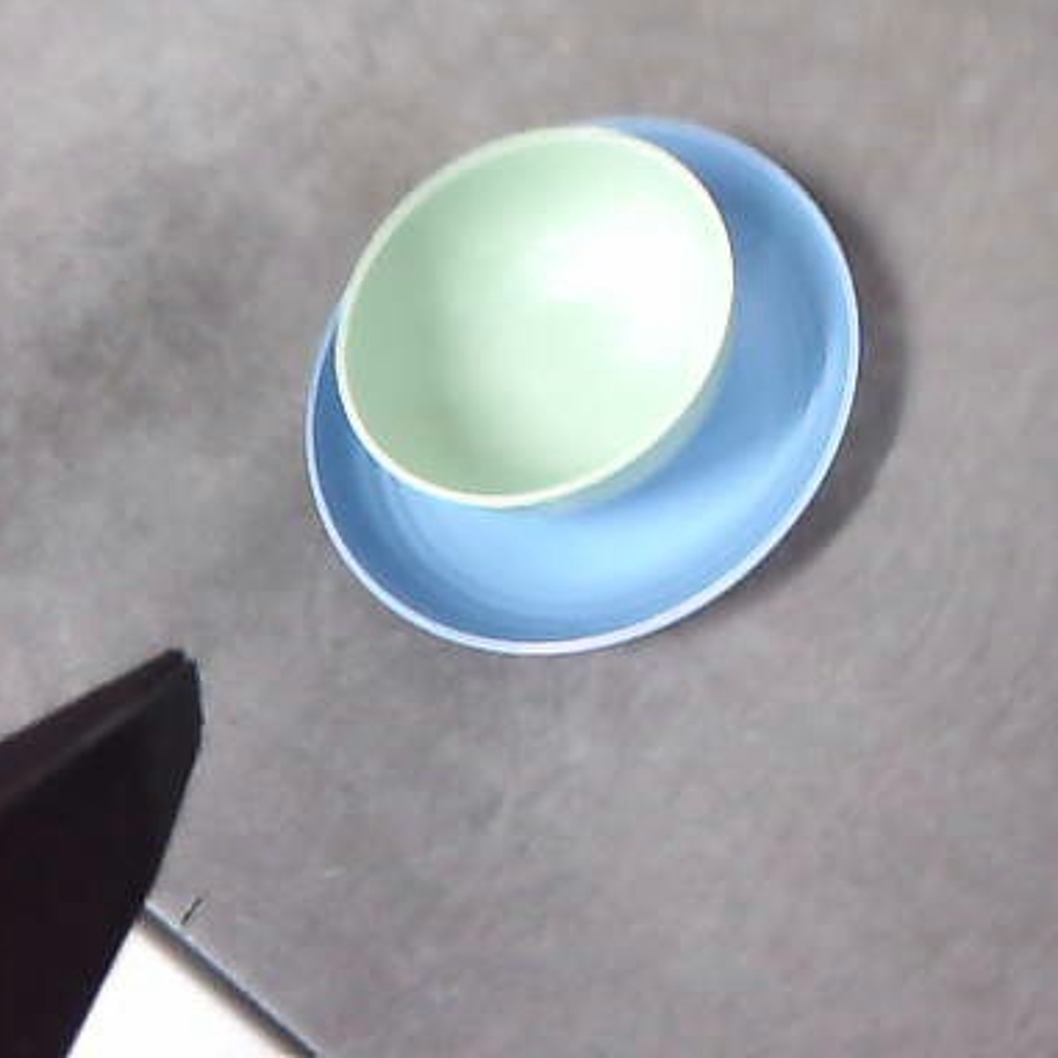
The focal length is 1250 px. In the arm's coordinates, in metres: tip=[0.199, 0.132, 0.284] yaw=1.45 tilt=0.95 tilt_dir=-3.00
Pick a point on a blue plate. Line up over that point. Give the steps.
Blue plate: pixel (778, 395)
Spot straight below the gripper: (969, 970)
Error right in the picture ≈ -0.040 m
Error up in the picture ≈ 0.174 m
Picture right, in the arm's axes = (cos(yaw), sin(yaw)) = (cos(1.45), sin(1.45)) = (0.121, 0.993)
Picture up, in the arm's axes = (-sin(yaw), cos(yaw)) = (-0.993, 0.121)
Move = error right × picture right + error up × picture up = -0.040 × (0.121, 0.993) + 0.174 × (-0.993, 0.121) = (-0.178, -0.019) m
New position = tip + move = (0.199, 0.132) + (-0.178, -0.019) = (0.021, 0.113) m
Length of the move = √((-0.178)² + (-0.019)²) = 0.179 m
Lined up before the move (within 0.02 m)? 0.179 ≥ 0.02, so no
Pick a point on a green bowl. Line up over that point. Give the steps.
Green bowl: pixel (540, 315)
Spot straight below the gripper: (969, 970)
Error right in the picture ≈ -0.124 m
Error up in the picture ≈ 0.214 m
Picture right, in the arm's axes = (cos(yaw), sin(yaw)) = (cos(1.45), sin(1.45)) = (0.121, 0.993)
Picture up, in the arm's axes = (-sin(yaw), cos(yaw)) = (-0.993, 0.121)
Move = error right × picture right + error up × picture up = -0.124 × (0.121, 0.993) + 0.214 × (-0.993, 0.121) = (-0.228, -0.097) m
New position = tip + move = (0.199, 0.132) + (-0.228, -0.097) = (-0.029, 0.035) m
Length of the move = √((-0.228)² + (-0.097)²) = 0.248 m
Lined up before the move (within 0.02 m)? 0.248 ≥ 0.02, so no
